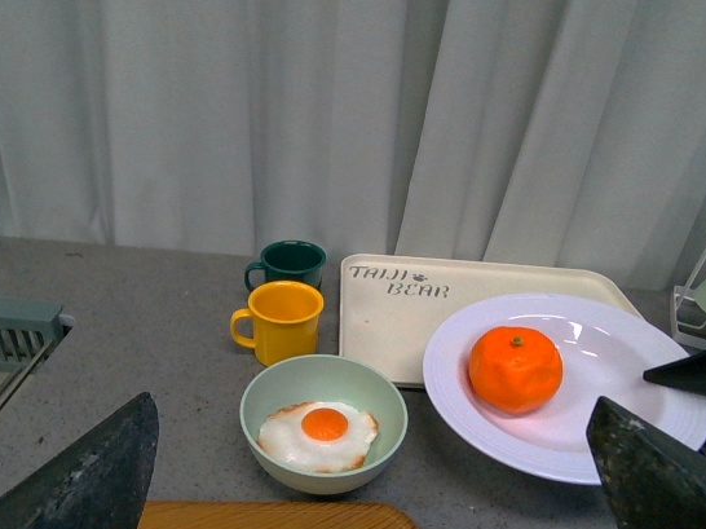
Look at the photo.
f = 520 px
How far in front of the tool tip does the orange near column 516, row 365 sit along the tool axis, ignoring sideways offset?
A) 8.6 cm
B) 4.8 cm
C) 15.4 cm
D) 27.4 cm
D) 27.4 cm
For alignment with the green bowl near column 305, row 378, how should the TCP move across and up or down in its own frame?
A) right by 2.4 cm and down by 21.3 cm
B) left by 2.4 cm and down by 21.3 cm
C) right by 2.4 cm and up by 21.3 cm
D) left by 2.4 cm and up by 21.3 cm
B) left by 2.4 cm and down by 21.3 cm
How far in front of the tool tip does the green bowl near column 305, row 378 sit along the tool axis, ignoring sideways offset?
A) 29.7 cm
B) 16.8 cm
A) 29.7 cm
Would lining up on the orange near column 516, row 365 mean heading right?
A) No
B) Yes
B) Yes
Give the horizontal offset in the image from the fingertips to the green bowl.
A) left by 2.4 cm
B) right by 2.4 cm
A) left by 2.4 cm
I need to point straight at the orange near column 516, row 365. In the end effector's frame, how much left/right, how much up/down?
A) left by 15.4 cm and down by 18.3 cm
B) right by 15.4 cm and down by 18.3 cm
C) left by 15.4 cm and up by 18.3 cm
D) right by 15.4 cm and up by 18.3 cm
B) right by 15.4 cm and down by 18.3 cm
